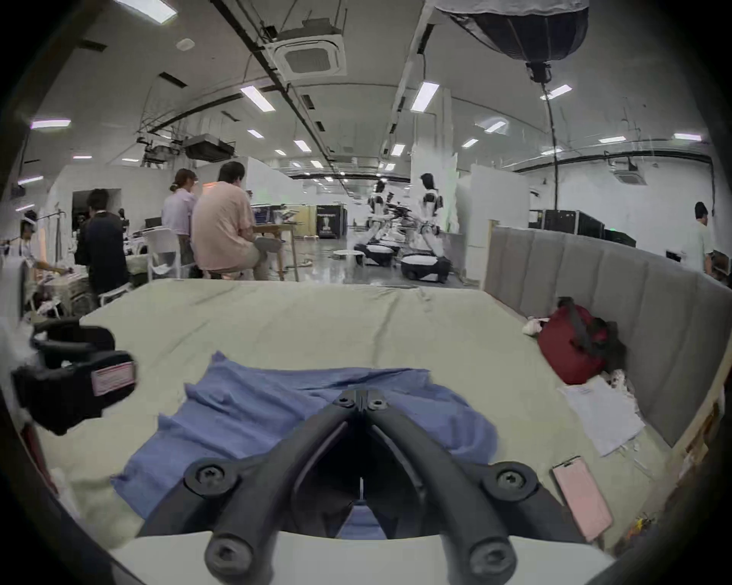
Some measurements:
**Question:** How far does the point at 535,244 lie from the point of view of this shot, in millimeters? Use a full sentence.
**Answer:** The point at 535,244 appears at a camera distance of 639 mm.

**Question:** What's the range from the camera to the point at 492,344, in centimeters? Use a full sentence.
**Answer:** The point at 492,344 appears at a camera distance of 54.1 cm.

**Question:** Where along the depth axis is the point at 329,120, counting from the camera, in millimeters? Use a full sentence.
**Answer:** Relative to the camera, the point at 329,120 sits at a depth of 5861 mm.

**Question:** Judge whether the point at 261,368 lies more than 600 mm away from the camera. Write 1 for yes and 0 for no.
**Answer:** 0

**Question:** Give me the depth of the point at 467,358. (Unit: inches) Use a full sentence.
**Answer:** The distance between the lens and the point at 467,358 is 19.0 in.

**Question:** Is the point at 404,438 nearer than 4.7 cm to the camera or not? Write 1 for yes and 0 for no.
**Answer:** 0

